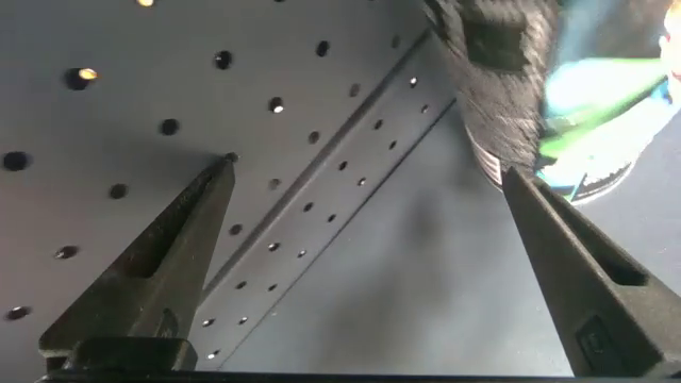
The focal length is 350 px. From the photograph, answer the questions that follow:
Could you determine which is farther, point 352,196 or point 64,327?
point 352,196

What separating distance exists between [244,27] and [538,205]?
99mm

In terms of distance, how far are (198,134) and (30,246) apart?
0.056m

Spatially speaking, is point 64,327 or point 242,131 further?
point 242,131

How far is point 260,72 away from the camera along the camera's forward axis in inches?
4.37

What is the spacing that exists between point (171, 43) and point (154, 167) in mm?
38

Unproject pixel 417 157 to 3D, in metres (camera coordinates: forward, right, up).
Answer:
(0.193, 0.042, 0.021)

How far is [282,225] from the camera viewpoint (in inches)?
6.52

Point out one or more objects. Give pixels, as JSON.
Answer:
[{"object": "can", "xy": [544, 97]}]

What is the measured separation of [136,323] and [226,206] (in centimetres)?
5.8

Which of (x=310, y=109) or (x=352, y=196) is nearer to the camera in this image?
(x=310, y=109)

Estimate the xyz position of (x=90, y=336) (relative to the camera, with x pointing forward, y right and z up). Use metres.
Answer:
(0.064, -0.047, -0.026)

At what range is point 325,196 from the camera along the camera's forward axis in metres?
0.172

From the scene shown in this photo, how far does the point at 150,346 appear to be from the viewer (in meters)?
0.063

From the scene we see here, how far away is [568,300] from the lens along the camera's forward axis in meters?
0.088

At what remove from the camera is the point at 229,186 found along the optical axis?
4.87 inches

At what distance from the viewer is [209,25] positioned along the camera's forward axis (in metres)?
0.093

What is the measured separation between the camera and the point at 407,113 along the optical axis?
0.558 feet
